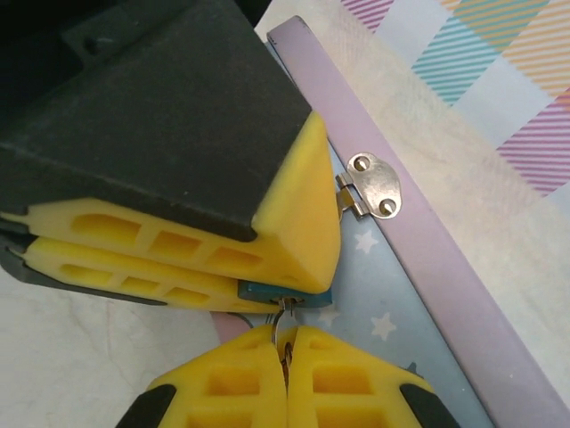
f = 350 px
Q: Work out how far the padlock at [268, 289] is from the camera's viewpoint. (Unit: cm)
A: I'd estimate 8.6 cm.
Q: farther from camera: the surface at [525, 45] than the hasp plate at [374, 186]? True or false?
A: True.
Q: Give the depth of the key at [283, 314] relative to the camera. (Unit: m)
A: It's 0.094 m away.
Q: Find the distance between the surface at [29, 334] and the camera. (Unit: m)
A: The surface at [29, 334] sits about 0.167 m away.
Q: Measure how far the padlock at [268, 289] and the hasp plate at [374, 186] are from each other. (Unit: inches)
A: ~1.8 in
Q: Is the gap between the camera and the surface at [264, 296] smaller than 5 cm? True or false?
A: False.
